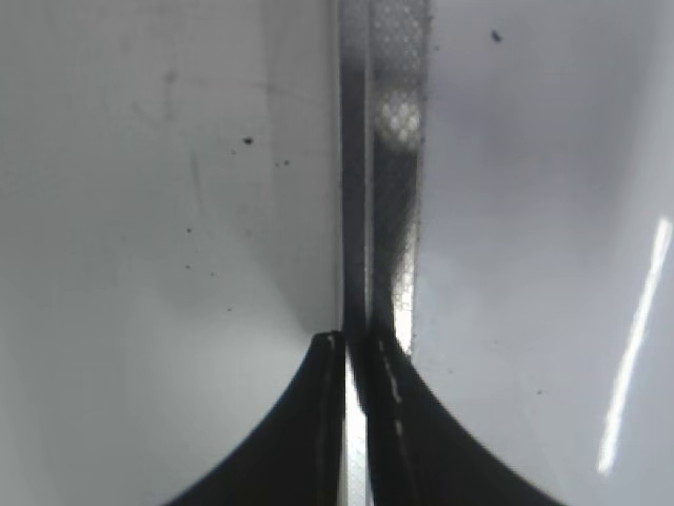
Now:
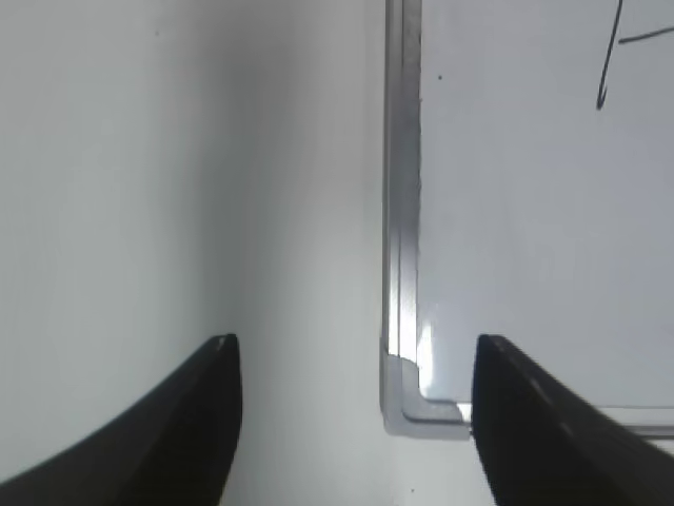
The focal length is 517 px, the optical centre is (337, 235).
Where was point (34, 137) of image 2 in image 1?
out of view
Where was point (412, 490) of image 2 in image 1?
out of view
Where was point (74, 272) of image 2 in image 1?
out of view
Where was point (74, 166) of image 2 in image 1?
out of view
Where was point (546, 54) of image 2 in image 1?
out of view
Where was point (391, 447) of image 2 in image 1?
out of view
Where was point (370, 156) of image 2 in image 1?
out of view
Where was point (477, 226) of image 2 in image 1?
out of view
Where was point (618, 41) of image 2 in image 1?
out of view
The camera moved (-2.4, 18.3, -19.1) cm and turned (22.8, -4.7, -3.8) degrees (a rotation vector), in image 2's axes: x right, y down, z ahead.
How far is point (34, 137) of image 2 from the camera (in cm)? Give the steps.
Same point in image 1: out of view, so can't triangulate
Estimated depth ≈ 30.0 cm
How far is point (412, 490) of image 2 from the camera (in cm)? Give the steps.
Same point in image 1: out of view, so can't triangulate
Estimated depth ≈ 30.1 cm
